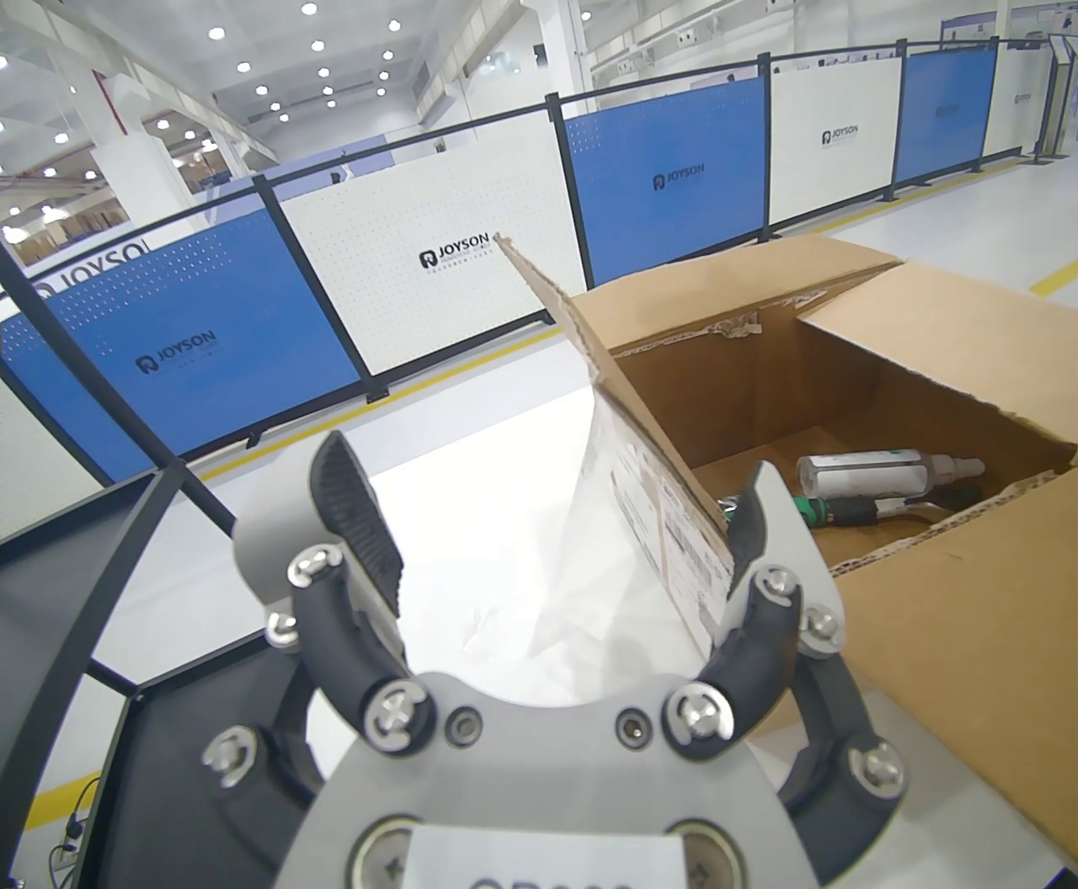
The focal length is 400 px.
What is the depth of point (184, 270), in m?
1.811
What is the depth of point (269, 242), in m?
1.885
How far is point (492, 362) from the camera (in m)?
2.344
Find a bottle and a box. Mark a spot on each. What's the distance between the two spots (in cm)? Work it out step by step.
Bottle: at (873, 473), depth ≈ 32.8 cm
Box: at (784, 350), depth ≈ 36.7 cm
Gap in the image plane ≈ 12.4 cm
Depth gap = 36.7 − 32.8 = 3.9 cm
Distance = √(gap in the image plane² + depth gap²) = √(12.4² + 3.9²) = 13.0 cm
